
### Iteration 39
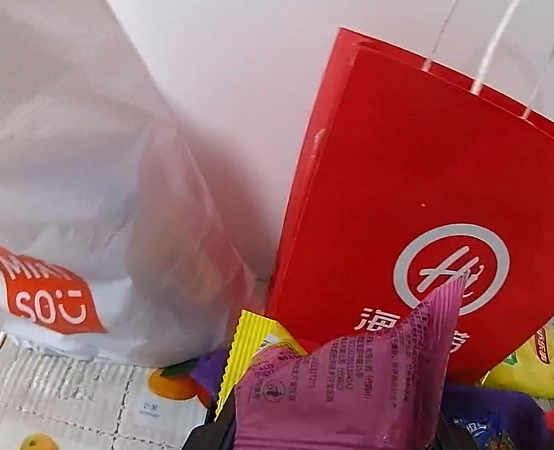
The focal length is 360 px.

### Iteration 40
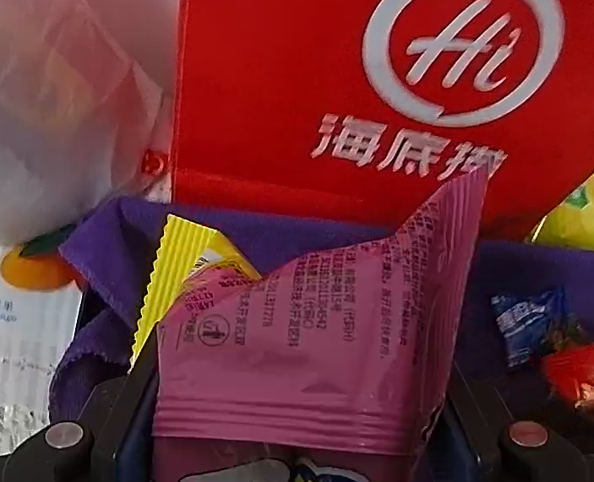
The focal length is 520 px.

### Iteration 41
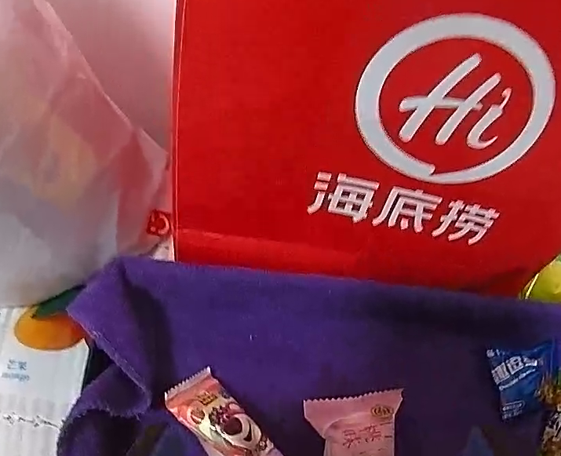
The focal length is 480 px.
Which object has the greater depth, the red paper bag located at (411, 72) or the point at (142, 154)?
point at (142, 154)

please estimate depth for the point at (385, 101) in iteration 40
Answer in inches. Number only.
8.4

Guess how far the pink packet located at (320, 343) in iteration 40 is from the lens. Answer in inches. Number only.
3.4

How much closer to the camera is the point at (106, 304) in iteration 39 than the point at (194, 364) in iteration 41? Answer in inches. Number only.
1.7

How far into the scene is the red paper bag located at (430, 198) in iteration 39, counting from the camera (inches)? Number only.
7.6

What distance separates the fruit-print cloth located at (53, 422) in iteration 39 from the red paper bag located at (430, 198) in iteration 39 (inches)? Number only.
12.6

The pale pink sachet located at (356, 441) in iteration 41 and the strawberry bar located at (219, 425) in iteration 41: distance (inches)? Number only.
2.6

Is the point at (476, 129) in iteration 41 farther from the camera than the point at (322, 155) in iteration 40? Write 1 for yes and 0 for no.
0

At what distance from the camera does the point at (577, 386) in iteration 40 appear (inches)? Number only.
7.7

